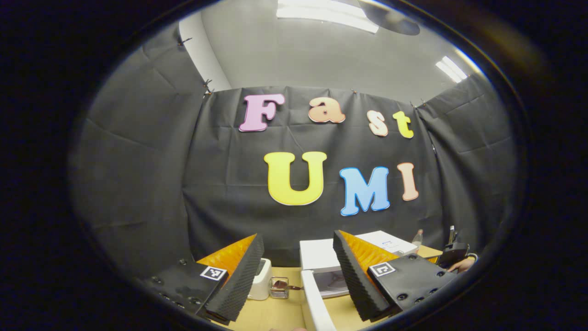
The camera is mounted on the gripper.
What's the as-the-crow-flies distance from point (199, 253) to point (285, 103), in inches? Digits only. 49.6
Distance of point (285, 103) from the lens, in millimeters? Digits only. 949
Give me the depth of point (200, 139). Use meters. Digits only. 0.784
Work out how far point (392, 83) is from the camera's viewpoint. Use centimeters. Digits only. 175.9
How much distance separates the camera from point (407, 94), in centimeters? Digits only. 186.5
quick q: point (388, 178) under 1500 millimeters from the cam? yes
